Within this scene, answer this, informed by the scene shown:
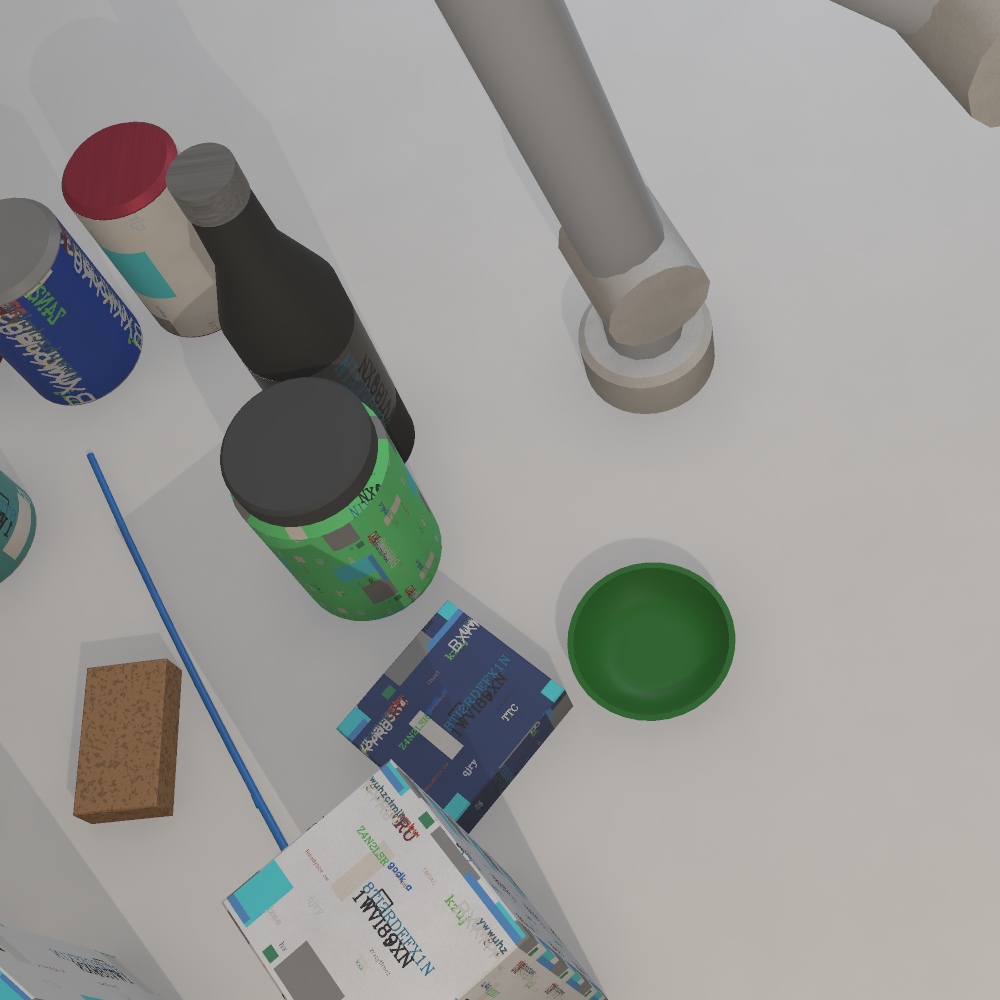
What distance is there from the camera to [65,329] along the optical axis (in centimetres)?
72.6

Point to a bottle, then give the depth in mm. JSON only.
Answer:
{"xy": [279, 292], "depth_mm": 580}

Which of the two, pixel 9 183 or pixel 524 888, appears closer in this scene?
pixel 524 888

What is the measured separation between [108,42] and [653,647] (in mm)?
599

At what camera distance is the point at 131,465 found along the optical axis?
29.89 inches

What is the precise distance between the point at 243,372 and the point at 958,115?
44.1 cm

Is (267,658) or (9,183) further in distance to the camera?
(9,183)

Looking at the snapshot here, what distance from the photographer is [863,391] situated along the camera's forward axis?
0.69 meters

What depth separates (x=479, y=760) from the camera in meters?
0.61

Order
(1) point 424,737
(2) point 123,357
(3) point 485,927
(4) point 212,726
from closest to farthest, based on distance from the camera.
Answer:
1. (3) point 485,927
2. (1) point 424,737
3. (4) point 212,726
4. (2) point 123,357

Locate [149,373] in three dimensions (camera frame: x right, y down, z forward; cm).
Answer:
(-21.1, -7.6, 78.6)

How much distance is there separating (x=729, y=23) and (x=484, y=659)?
44.5 cm

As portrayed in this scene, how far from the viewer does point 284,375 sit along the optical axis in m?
0.62

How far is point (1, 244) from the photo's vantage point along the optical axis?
2.311ft

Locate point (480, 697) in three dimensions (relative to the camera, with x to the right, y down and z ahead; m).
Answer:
(-0.009, 0.094, 0.625)

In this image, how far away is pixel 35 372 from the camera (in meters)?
0.75

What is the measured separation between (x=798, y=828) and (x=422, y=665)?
0.629ft

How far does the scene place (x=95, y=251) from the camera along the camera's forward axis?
0.84 m

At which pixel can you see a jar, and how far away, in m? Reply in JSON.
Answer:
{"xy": [331, 498], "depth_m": 0.573}
